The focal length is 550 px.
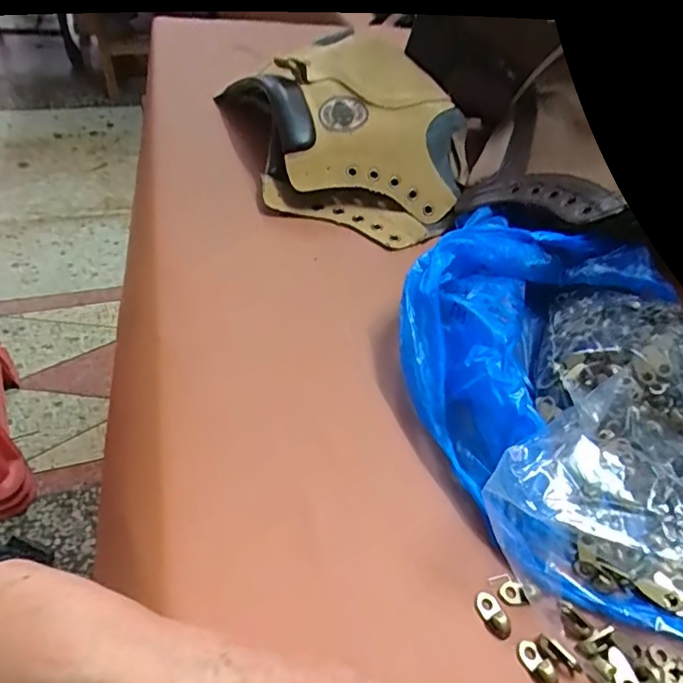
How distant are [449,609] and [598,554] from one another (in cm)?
7.5

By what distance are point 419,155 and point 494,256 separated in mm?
143

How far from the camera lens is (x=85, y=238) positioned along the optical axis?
225.5 cm

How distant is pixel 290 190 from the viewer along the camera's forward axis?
439mm

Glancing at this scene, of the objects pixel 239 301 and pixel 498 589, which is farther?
pixel 239 301

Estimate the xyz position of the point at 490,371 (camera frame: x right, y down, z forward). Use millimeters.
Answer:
(73, 15, 266)

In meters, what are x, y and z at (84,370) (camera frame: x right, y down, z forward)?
(-0.679, 0.077, 1.439)

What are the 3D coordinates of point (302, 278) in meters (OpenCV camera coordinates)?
(-0.028, -0.046, 0.395)

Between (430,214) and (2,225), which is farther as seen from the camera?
(2,225)

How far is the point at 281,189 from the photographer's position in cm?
43.9

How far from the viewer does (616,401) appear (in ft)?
0.975

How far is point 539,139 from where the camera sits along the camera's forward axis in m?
0.408

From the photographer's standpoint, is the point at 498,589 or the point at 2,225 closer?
the point at 498,589

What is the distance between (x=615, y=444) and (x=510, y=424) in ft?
0.239

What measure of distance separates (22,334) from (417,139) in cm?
153.2

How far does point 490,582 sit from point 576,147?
297 millimetres

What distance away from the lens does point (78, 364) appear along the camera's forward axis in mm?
1455

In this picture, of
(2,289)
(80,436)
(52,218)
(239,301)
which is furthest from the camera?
(52,218)

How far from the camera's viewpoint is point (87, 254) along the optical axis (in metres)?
2.136

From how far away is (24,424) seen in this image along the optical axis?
1282mm

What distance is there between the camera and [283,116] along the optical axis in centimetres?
46.8

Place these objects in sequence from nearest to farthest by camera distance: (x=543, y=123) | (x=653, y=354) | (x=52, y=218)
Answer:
(x=653, y=354)
(x=543, y=123)
(x=52, y=218)

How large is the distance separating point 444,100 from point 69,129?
8.532ft
